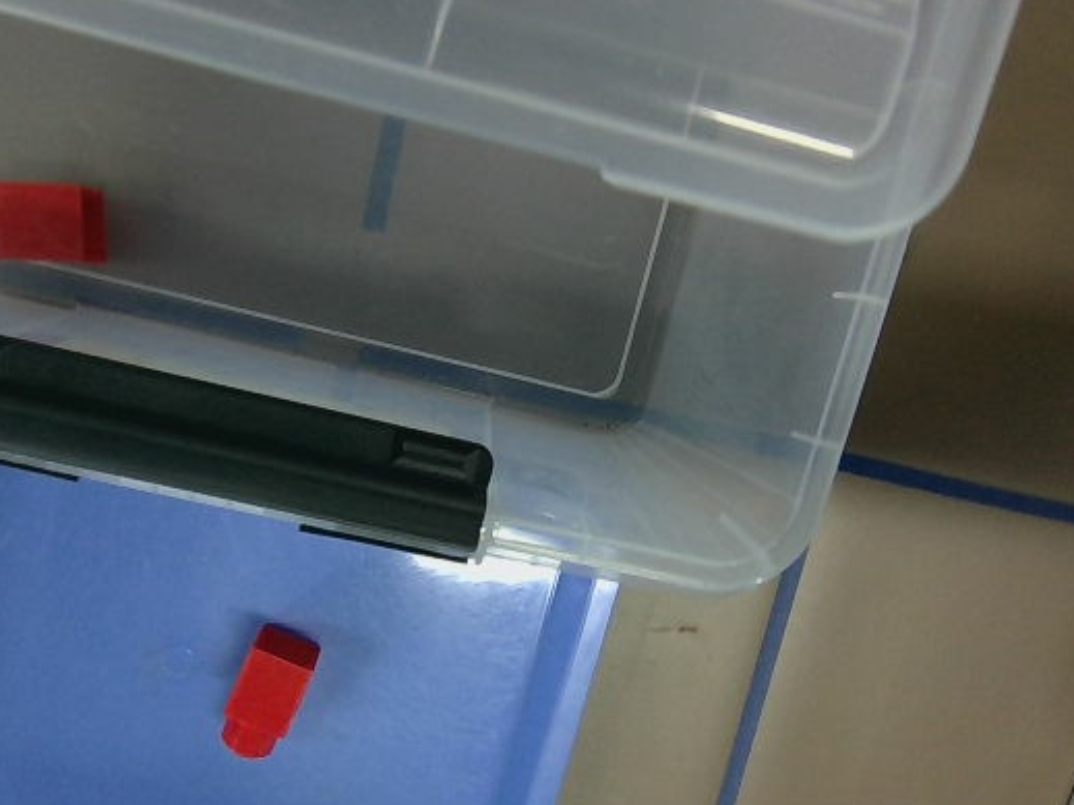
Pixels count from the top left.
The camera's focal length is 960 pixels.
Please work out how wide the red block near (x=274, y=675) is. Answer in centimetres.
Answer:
3.1 cm
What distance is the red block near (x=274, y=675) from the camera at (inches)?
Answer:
17.6 in
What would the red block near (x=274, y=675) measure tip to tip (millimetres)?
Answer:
62 mm
